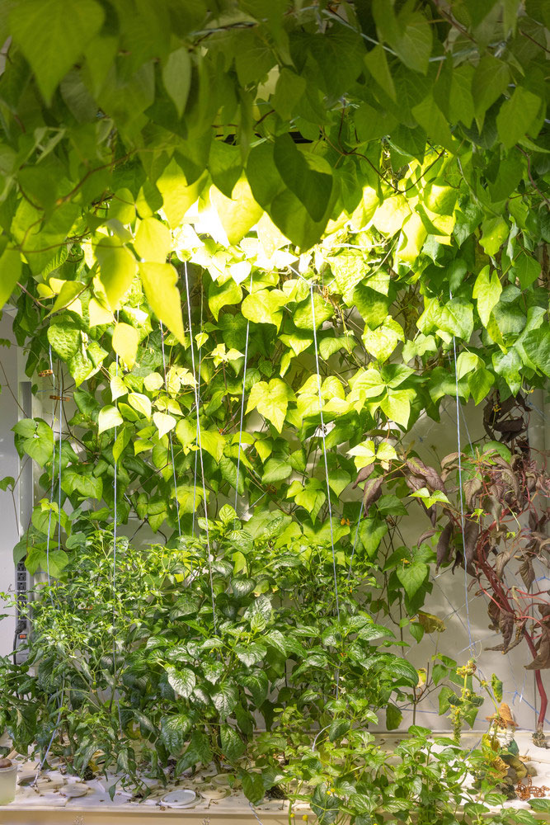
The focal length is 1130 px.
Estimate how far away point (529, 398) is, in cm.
232.4
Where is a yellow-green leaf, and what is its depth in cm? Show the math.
Location: (163, 295)
Endpoints: (149, 261), (181, 343)
Apparent span = sqrt((181 - 149)^2 + (343 - 261)^2) = 88 px
True span ≈ 8.4 cm
Distance = focal length * true span / apparent span = 1130 * 8.4 / 88 = 107.9 cm
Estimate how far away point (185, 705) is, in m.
1.924
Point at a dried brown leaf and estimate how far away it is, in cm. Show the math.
Location: (444, 544)
Endpoints: (438, 569), (449, 520)
Apparent span = sqrt((449 - 438)^2 + (569 - 520)^2) = 50 px
True span ≈ 9.3 cm
Distance = focal length * true span / apparent span = 1130 * 9.3 / 50 = 210.2 cm
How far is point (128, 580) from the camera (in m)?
2.071
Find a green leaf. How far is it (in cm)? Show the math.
Location: (304, 175)
Endpoints: (279, 136), (326, 210)
Apparent span = sqrt((326 - 279)^2 + (210 - 136)^2) = 88 px
True span ≈ 8.6 cm
Distance = focal length * true span / apparent span = 1130 * 8.6 / 88 = 110.4 cm
